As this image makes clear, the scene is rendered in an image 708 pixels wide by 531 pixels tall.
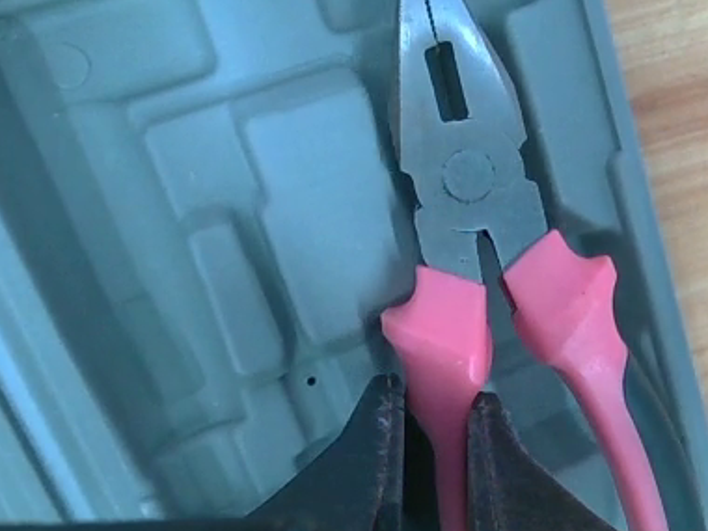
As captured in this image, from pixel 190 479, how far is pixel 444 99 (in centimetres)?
8.7

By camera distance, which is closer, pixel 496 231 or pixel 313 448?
pixel 496 231

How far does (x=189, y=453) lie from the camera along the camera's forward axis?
0.473 feet

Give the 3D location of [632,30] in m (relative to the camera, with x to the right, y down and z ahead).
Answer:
(0.067, -0.057, 0.173)

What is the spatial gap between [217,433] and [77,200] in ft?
0.169

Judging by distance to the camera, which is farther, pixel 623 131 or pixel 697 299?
pixel 697 299

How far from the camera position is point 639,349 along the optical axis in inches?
6.26

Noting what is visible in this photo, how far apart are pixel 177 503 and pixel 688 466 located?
11.5cm

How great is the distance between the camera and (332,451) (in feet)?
0.352

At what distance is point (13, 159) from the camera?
0.132m

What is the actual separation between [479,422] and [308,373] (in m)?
0.043

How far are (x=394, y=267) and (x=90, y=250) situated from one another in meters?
0.056

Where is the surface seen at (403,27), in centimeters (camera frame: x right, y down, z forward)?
(0.9, -4.3, 13.3)

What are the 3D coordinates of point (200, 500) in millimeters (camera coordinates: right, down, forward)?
(-30, 46, 143)

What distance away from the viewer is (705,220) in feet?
0.599

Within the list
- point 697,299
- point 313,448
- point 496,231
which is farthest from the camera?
point 697,299

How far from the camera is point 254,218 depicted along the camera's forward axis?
0.142m

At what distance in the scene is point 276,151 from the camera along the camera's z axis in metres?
0.141

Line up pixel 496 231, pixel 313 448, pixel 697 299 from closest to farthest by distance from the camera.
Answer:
pixel 496 231 < pixel 313 448 < pixel 697 299

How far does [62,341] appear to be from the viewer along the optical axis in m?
0.131

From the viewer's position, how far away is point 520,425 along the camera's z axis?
16.4cm

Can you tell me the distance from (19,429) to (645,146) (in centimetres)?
15.0

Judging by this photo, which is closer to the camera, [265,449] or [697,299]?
[265,449]
